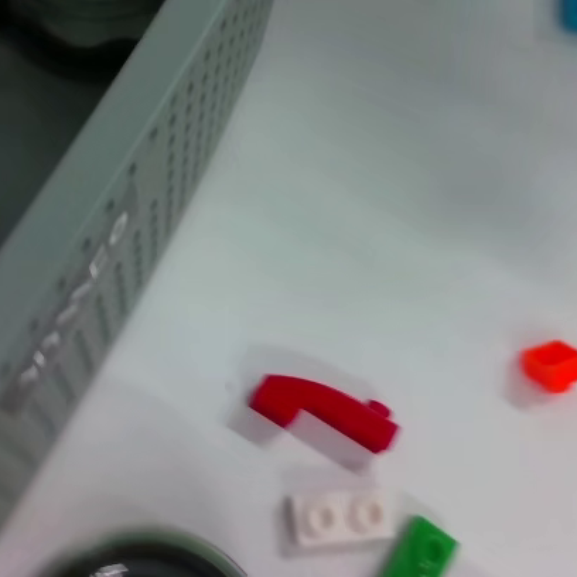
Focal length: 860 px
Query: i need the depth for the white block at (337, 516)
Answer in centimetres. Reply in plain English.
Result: In camera coordinates, the white block at (337, 516) has a depth of 27.8 cm.
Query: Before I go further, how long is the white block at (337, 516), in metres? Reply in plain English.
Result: At its longest, the white block at (337, 516) measures roughly 0.037 m.
